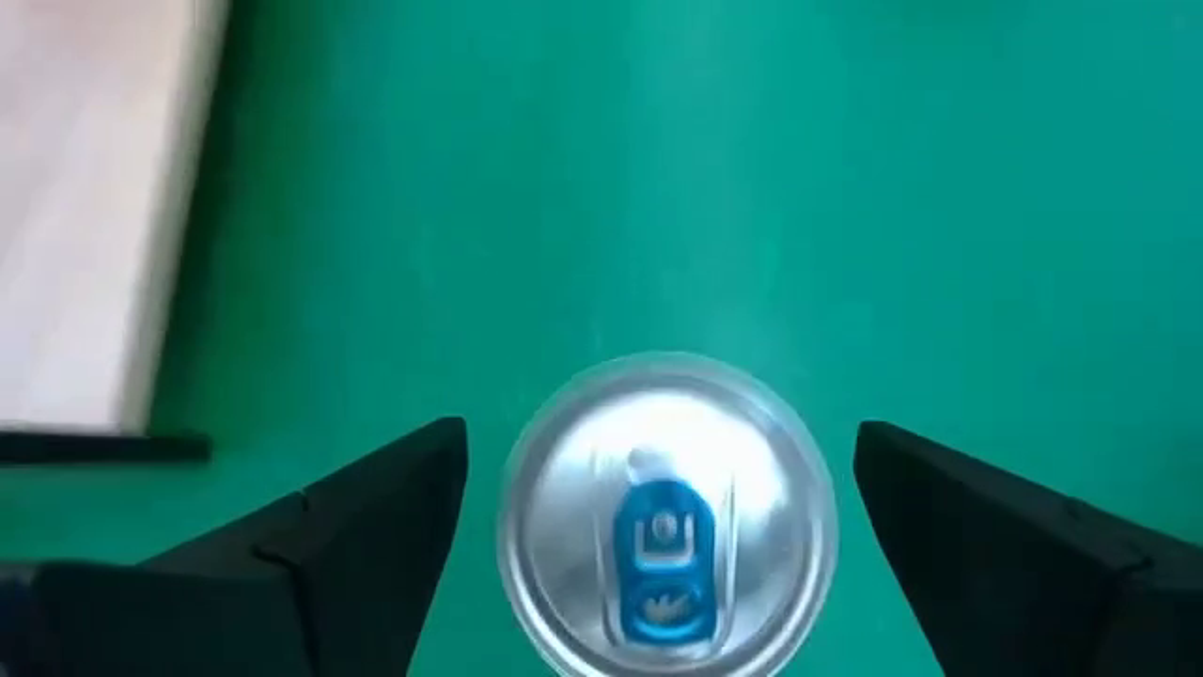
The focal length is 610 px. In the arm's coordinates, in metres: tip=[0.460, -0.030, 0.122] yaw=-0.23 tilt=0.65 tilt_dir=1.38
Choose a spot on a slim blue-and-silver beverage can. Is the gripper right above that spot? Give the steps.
Slim blue-and-silver beverage can: pixel (668, 512)
Spot straight below the gripper: (668, 447)
Gap right in the image ≈ -0.001 m
Gap up in the image ≈ -0.012 m
Image right, in the arm's axes = (cos(yaw), sin(yaw)) = (cos(-0.23), sin(-0.23)) = (0.974, -0.228)
Image up, in the arm's axes = (-sin(yaw), cos(yaw)) = (0.228, 0.974)
Move = gap right * image right + gap up * image up = -0.001 * (0.974, -0.228) + (-0.012) * (0.228, 0.974) = (-0.004, -0.011) m
New position = tip + move = (0.460, -0.030) + (-0.004, -0.011) = (0.456, -0.041) m
Length of the move = sqrt((-0.004)^2 + (-0.011)^2) = 0.012 m
Lined up (within 0.02 m)? 0.012 < 0.02, so yes
